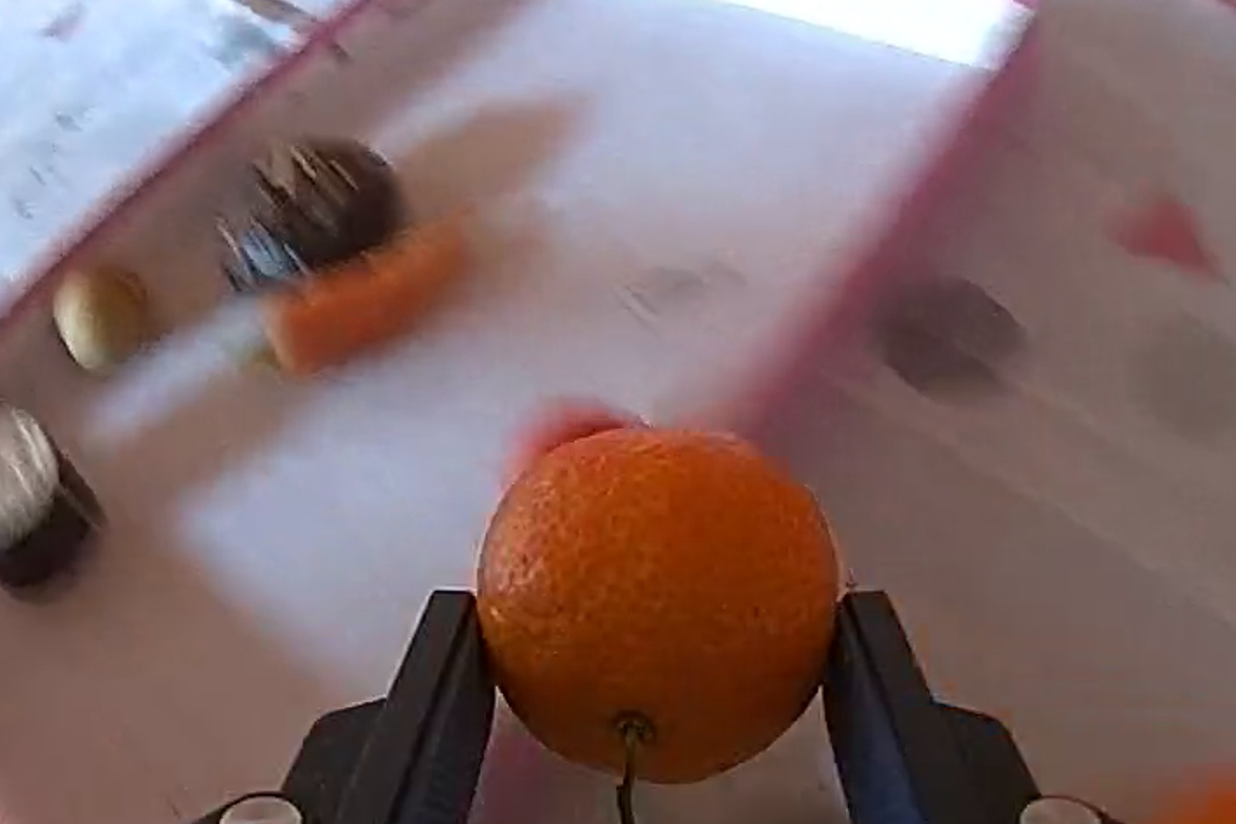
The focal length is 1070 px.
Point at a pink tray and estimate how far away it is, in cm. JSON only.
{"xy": [683, 121], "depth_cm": 28.1}
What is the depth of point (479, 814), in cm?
17.4
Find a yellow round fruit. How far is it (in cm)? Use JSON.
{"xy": [655, 577], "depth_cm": 10.5}
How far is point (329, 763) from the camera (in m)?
0.086
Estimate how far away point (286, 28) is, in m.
0.368
